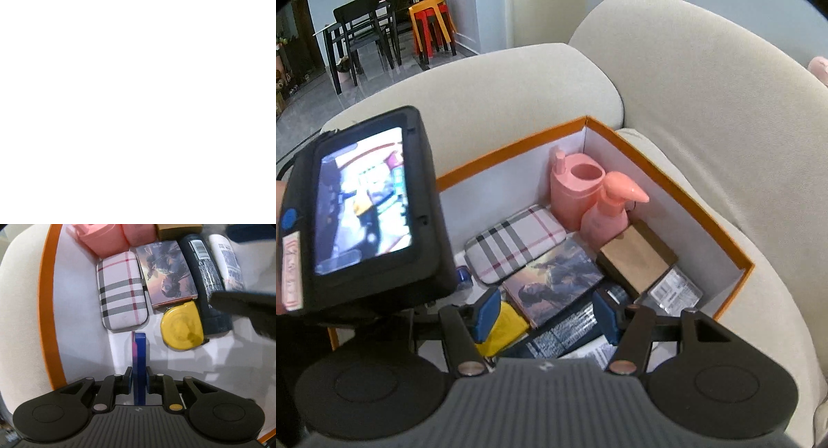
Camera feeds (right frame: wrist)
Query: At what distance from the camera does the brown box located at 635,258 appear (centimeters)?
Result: 24.4 cm.
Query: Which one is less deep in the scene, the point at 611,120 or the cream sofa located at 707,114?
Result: The cream sofa located at 707,114.
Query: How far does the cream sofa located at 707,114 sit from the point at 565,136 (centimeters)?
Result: 28.2 cm.
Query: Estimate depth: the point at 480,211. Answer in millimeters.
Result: 299 mm.
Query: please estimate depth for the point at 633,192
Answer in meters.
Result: 0.224 m.
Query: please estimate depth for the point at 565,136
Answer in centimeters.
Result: 28.1 cm.
